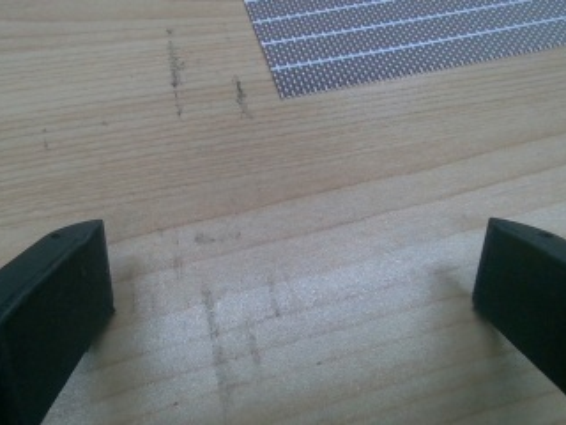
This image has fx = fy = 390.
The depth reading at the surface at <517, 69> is 140 mm.
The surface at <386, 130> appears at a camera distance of 126 mm.
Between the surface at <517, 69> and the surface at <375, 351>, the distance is 111 mm.
